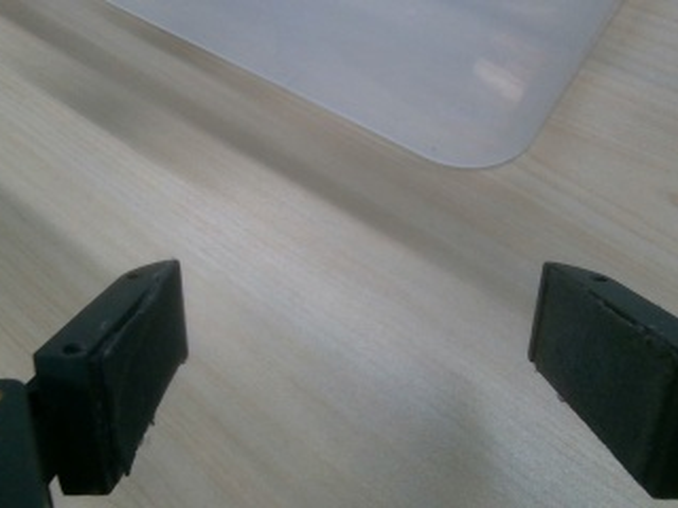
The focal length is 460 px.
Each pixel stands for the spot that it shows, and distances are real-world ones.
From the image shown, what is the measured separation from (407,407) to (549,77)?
0.153 metres

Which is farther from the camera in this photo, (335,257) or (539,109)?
(539,109)

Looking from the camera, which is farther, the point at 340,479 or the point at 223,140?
the point at 223,140

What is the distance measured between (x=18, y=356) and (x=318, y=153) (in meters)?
0.121

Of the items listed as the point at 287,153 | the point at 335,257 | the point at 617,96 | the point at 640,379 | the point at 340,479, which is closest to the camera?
the point at 640,379

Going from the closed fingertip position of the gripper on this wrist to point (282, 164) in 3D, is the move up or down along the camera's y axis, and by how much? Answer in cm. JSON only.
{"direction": "up", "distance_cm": 4.2}

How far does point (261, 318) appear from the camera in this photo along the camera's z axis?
0.143m

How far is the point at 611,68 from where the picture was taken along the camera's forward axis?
0.202 metres

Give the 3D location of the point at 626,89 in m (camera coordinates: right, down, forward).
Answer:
(0.119, -0.068, 0.197)

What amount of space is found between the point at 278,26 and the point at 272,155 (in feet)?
0.247

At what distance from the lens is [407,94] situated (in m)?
0.191

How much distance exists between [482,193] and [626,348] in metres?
0.101

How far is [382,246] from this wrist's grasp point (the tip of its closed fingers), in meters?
0.048

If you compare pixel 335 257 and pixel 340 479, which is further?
pixel 335 257

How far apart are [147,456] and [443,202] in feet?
0.409

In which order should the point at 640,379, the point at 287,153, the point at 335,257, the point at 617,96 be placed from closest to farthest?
1. the point at 640,379
2. the point at 335,257
3. the point at 287,153
4. the point at 617,96

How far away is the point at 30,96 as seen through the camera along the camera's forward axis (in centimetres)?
18.5

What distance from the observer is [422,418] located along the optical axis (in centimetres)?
13.2

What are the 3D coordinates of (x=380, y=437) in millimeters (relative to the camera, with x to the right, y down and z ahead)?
(11, 51, 129)

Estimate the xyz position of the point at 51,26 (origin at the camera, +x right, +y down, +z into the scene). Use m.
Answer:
(-0.134, -0.106, 0.206)

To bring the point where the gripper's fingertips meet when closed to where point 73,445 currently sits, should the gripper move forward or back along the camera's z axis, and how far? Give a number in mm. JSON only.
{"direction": "back", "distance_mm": 49}

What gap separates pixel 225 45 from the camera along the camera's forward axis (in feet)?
0.662

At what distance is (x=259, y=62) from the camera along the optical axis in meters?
0.197

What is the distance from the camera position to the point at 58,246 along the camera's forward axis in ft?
0.501

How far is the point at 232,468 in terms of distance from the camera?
0.402 ft

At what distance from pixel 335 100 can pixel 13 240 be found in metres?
0.131

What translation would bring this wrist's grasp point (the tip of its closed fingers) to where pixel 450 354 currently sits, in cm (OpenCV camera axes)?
(3.1, 2.2, 2.8)
